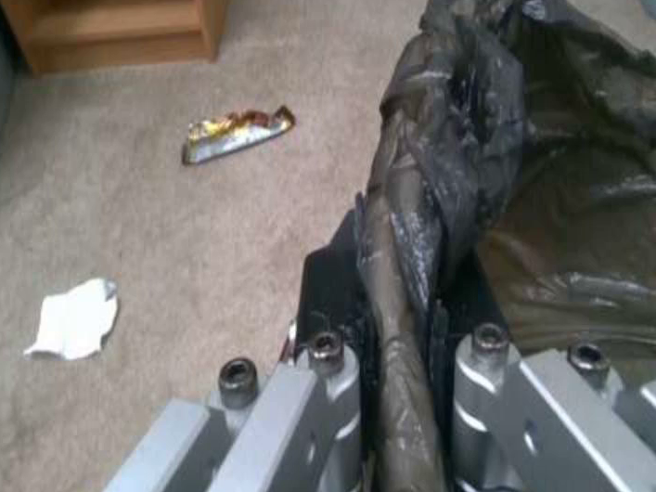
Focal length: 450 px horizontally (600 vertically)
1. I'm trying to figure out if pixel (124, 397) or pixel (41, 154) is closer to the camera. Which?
pixel (124, 397)
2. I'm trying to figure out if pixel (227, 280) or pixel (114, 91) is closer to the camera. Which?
pixel (227, 280)
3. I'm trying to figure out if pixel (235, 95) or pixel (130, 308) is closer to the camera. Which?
pixel (130, 308)
